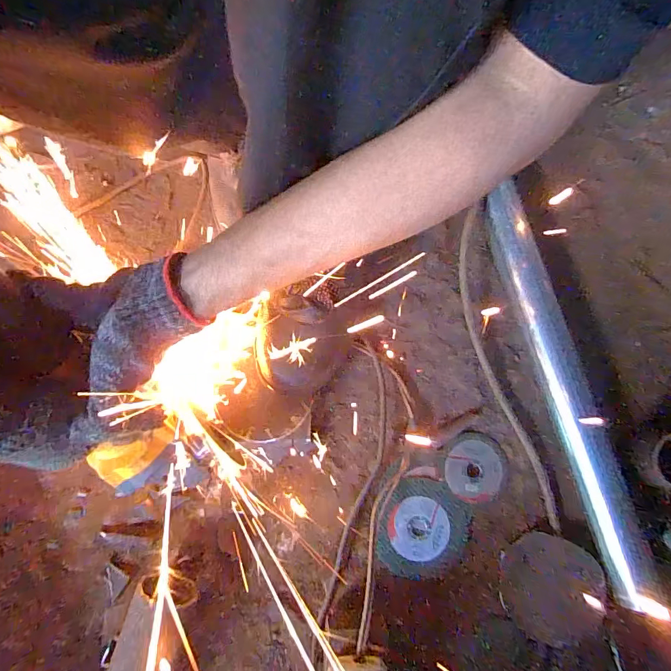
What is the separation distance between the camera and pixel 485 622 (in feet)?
1.43

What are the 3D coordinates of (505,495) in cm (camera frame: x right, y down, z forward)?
(19.5, 18.4, 46.5)

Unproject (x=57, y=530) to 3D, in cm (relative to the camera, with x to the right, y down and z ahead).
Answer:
(-30.8, 21.6, 44.9)

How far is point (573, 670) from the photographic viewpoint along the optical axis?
416 mm

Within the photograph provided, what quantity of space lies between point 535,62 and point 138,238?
0.46 m

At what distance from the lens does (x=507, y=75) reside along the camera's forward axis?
0.18 meters

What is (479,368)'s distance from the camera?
0.47 meters

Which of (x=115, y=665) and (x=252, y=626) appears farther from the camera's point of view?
(x=252, y=626)

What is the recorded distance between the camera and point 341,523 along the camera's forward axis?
450 millimetres

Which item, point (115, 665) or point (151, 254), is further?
point (151, 254)

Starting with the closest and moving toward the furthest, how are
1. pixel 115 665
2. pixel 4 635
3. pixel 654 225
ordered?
pixel 654 225 < pixel 115 665 < pixel 4 635

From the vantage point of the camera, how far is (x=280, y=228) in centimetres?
23.8

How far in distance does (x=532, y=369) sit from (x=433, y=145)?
13.69 inches

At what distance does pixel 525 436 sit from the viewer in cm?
46.8

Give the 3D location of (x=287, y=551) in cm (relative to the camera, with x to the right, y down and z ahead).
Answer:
(-5.3, 23.9, 44.8)

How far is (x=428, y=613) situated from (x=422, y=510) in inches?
4.01

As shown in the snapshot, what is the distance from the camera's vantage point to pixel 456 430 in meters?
0.47

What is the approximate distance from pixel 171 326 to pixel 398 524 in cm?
34.0

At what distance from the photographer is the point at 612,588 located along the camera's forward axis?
0.43m

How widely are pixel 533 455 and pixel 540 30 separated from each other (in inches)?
16.67

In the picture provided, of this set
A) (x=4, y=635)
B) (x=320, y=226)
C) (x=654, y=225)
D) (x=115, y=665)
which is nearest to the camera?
(x=320, y=226)

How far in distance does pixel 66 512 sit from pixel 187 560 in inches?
5.75

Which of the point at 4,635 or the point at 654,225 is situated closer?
the point at 654,225
